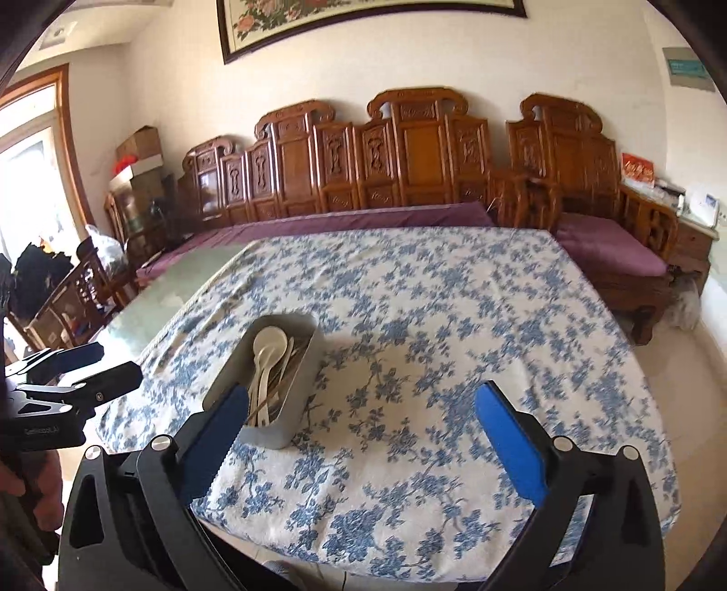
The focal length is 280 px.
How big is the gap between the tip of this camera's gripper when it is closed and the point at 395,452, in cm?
20.5

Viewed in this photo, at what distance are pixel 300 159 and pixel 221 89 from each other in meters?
0.848

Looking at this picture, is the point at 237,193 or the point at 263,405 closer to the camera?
the point at 263,405

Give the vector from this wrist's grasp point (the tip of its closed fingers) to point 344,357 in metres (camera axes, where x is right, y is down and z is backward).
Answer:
(-0.028, 0.041, -0.293)

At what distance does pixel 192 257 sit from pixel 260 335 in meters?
0.764

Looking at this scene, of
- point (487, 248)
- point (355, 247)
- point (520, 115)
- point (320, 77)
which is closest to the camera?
point (487, 248)

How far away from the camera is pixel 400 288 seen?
551 millimetres

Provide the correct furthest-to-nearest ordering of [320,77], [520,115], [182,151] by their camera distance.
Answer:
1. [182,151]
2. [320,77]
3. [520,115]

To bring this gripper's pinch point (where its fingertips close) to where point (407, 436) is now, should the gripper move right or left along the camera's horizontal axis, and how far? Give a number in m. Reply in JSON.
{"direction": "right", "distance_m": 0.052}

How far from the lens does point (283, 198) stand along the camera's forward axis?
1.511 meters

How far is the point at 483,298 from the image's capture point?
1.593 ft

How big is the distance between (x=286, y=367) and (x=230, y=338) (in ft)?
0.567

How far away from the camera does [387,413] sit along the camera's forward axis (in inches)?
12.97

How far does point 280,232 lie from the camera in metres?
1.313

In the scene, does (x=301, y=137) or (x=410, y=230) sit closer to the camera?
(x=410, y=230)

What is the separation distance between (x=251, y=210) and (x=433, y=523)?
178.4cm

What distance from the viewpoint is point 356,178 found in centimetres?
136.6

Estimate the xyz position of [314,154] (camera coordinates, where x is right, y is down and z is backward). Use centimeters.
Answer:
(-26.4, -84.0, -136.5)

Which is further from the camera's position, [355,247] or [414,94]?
[414,94]

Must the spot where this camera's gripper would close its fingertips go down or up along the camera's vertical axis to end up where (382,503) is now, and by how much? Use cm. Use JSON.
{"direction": "down", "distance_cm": 16.5}

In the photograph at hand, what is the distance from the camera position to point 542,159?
105.7 centimetres

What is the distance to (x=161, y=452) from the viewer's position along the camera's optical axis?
6.0 cm

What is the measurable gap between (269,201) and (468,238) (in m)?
1.273

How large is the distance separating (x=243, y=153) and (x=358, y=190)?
80.4 centimetres

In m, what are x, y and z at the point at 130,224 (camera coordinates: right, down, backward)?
(-1.630, -0.578, -1.405)

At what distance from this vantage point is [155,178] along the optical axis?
152.6cm

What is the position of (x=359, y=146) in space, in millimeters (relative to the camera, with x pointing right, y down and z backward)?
(-15, -838, -1295)
